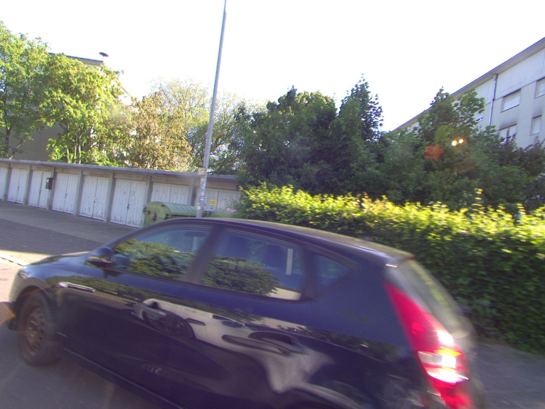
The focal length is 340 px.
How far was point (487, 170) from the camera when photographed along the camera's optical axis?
10.1m

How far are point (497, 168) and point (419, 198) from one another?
232cm

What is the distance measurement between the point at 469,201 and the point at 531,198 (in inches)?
88.3

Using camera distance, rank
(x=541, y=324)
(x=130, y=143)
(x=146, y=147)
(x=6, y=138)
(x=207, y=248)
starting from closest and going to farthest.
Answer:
(x=207, y=248), (x=541, y=324), (x=146, y=147), (x=130, y=143), (x=6, y=138)

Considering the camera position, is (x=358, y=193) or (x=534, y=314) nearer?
(x=534, y=314)

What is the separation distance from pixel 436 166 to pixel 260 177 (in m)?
6.11

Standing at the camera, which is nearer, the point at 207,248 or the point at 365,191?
the point at 207,248

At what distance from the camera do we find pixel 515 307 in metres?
5.24

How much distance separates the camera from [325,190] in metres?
12.6

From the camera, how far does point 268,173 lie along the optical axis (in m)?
13.4

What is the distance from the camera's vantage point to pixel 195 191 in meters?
15.1

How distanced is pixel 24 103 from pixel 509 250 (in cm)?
4218

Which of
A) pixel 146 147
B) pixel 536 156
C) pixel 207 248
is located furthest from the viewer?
pixel 146 147

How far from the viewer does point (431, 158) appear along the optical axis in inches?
473

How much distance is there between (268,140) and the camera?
1173 centimetres

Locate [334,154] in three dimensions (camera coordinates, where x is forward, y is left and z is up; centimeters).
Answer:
(1317, -240, 186)

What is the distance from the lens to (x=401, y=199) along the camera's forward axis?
11.0 metres

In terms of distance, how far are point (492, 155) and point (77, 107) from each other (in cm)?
2944

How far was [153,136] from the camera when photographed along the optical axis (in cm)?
2737

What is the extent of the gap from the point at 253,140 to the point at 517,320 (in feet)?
32.4

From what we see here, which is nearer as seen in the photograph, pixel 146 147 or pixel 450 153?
pixel 450 153

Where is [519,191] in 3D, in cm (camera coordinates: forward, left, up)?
(1044, -749, 39)

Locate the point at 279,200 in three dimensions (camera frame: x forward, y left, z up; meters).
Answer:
(7.95, -0.15, 0.08)
